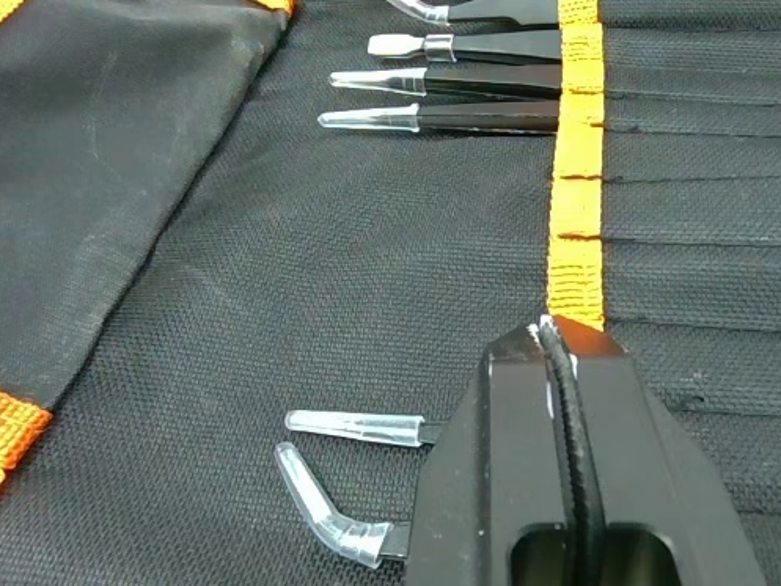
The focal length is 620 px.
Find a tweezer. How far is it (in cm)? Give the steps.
Pixel: (502, 115)
Edges: (319, 117), (557, 117)
Size in pixels = 557 - 319 = 238 px
Actual size ≈ 5.9 cm
Distance from the camera = focal length · actual size / size in pixels = 620 · 5.9 / 238 = 15.4 cm
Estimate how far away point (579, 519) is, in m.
0.061
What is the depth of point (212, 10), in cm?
17.0
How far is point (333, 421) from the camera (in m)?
0.103
